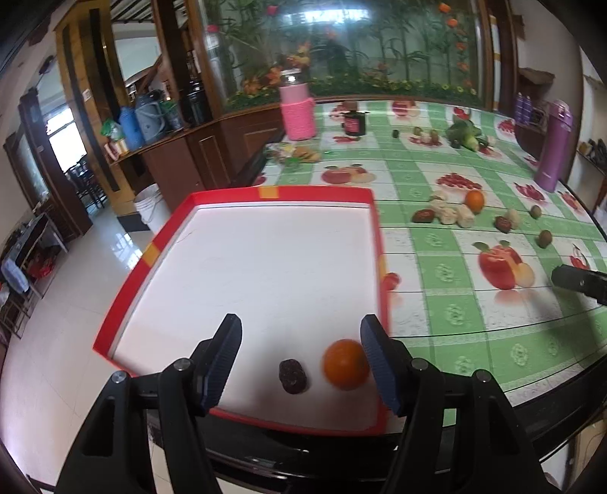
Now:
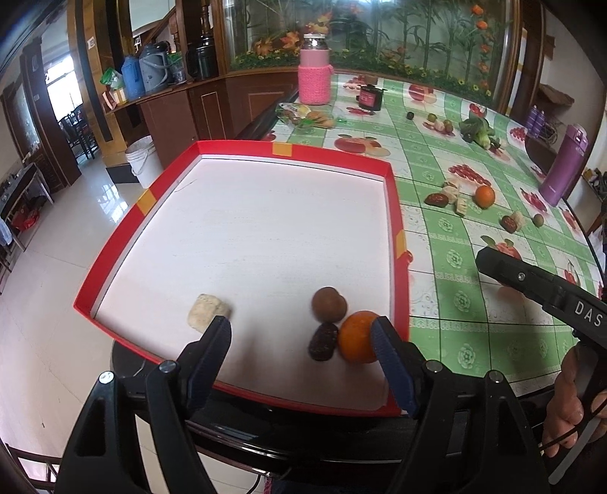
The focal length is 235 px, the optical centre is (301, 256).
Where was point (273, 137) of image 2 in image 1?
[263, 179]
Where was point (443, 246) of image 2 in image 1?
[432, 262]
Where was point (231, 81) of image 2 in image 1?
[226, 123]
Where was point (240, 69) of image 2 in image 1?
[233, 110]
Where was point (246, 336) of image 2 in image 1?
[246, 368]
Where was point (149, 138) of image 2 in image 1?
[155, 186]
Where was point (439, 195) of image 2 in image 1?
[425, 211]
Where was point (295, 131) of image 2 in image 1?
[284, 170]
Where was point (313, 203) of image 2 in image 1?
[300, 240]
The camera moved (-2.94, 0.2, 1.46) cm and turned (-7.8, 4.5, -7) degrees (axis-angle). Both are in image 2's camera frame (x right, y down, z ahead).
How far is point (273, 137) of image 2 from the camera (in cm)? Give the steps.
In image 1: (263, 179)
Lens distortion: too large to triangulate
Depth by eye ≈ 36.0 cm
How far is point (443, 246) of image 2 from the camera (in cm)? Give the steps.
In image 1: (432, 262)
Lens distortion: too large to triangulate
Depth by eye ≈ 21.3 cm
